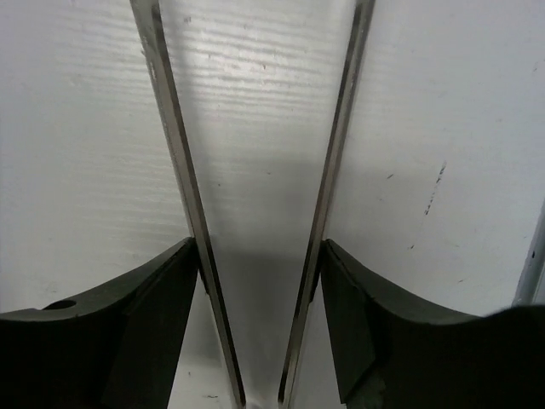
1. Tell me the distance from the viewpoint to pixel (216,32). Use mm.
143 millimeters
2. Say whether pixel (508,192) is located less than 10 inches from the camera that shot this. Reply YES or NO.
YES
